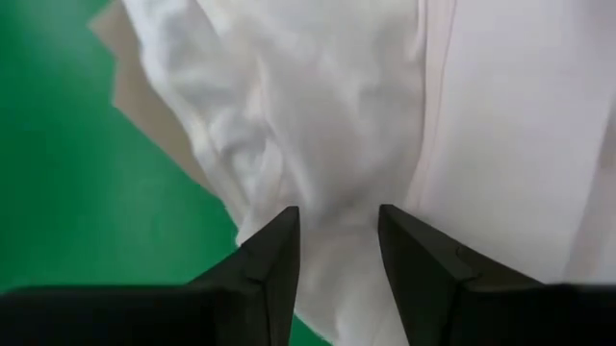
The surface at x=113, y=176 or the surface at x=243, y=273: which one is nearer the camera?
surface at x=243, y=273
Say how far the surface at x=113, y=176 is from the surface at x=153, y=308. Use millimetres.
190
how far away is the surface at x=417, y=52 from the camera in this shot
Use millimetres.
99
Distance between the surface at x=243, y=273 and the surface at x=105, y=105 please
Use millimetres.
178
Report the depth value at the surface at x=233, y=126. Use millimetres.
114
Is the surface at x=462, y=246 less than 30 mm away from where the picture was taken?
no
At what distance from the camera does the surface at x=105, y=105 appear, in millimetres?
187
